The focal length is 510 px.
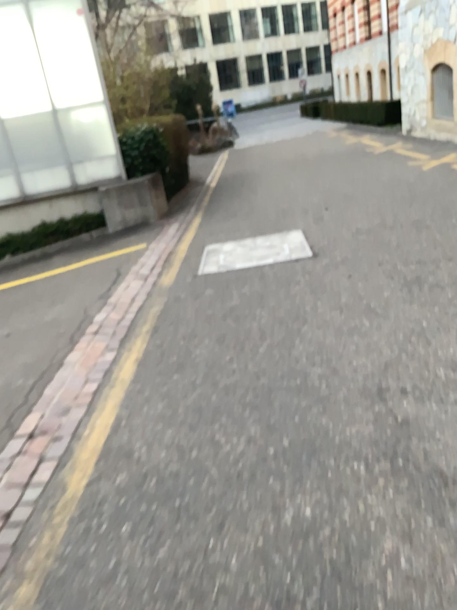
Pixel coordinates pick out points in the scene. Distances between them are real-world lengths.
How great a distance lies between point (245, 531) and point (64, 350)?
7.44 ft

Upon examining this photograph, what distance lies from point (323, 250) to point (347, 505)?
321 cm

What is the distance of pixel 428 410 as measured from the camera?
2.26 meters

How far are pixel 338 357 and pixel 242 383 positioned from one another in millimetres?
557

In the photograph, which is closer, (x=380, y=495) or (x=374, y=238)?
(x=380, y=495)

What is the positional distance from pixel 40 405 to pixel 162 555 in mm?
1475

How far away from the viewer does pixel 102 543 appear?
189cm

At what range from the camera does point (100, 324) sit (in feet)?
13.3

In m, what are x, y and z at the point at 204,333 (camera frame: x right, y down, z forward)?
(-0.16, 0.24, 3.56)

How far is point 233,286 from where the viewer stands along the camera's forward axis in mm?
4352

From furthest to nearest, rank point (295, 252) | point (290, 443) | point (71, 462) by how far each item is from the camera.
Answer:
1. point (295, 252)
2. point (71, 462)
3. point (290, 443)

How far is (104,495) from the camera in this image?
214cm

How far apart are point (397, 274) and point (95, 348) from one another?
2.32 metres

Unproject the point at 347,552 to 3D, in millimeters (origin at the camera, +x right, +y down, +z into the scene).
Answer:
(384, 812, 1643)

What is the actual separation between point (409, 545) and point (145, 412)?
150cm

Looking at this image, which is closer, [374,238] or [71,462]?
[71,462]

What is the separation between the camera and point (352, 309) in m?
3.46

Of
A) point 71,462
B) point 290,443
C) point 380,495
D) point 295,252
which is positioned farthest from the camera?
point 295,252

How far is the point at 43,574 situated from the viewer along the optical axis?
1.80 meters

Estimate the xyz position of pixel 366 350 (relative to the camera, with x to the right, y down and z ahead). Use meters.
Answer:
(0.78, 0.29, 2.89)

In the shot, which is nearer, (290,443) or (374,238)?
(290,443)

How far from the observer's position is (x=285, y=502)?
1913 millimetres

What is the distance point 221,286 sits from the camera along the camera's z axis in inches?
173
